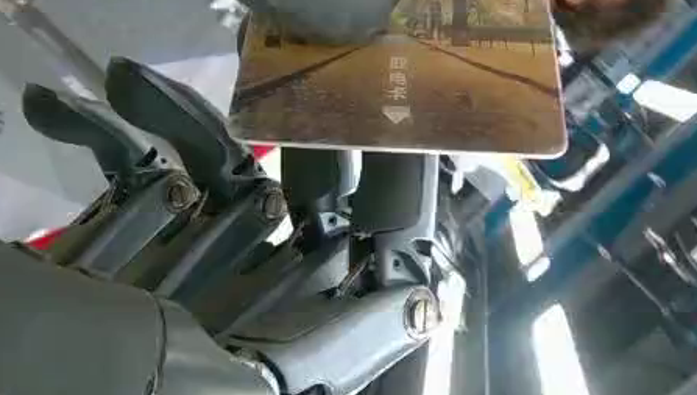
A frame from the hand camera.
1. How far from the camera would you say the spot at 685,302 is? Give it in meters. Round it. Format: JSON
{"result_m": 2.24}
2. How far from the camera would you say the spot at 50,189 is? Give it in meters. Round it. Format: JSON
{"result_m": 1.45}
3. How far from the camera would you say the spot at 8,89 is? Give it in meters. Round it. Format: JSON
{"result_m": 1.41}
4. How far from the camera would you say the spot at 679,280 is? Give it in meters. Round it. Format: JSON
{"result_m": 2.27}
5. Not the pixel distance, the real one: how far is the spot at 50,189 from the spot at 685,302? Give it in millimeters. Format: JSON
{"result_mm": 1970}
